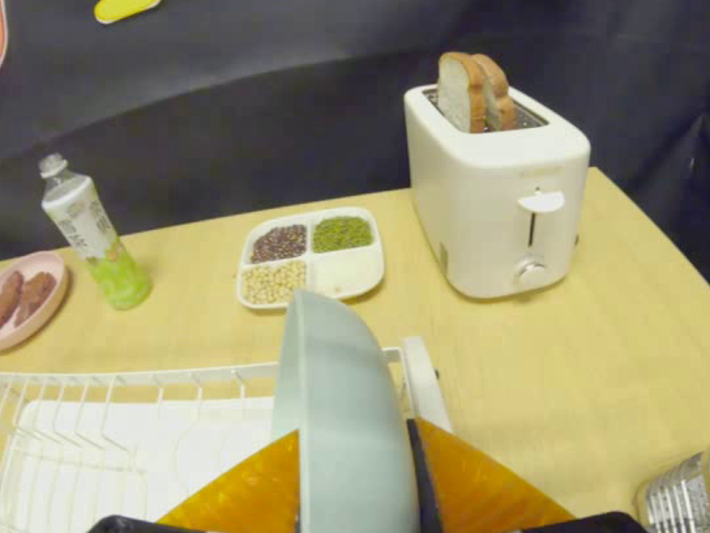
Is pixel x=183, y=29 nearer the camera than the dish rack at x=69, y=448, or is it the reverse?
The dish rack at x=69, y=448.
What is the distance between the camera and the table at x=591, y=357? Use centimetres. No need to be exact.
32 cm.
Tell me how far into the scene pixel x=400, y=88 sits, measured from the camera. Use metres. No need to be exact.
0.57 m.
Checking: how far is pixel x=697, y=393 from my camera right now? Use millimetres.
253 mm.
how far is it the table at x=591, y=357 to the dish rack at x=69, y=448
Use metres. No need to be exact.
0.49 m.
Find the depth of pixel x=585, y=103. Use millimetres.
591 mm.
